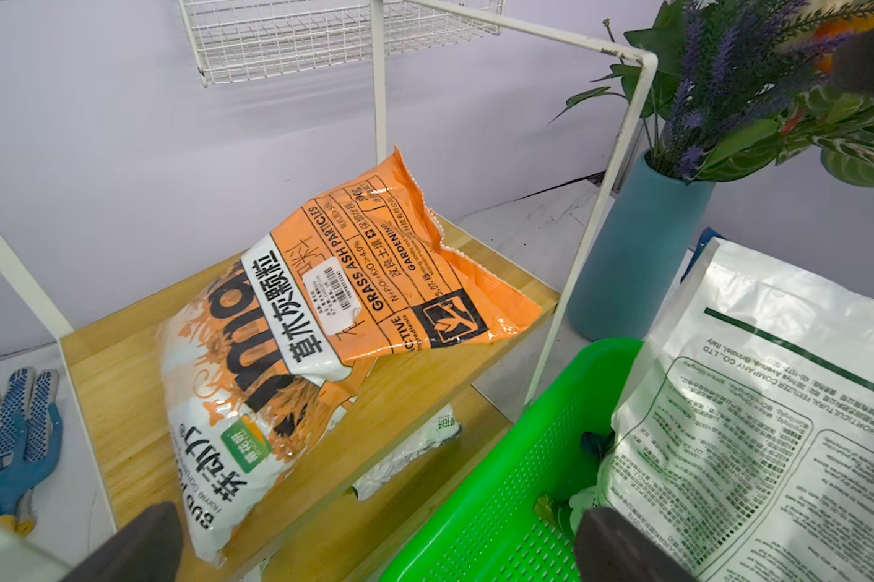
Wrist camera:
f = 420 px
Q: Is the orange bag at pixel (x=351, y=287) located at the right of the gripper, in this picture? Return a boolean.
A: false
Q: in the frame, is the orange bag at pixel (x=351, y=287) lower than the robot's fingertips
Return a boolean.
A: false
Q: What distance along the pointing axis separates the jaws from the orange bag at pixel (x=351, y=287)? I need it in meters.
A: 0.117
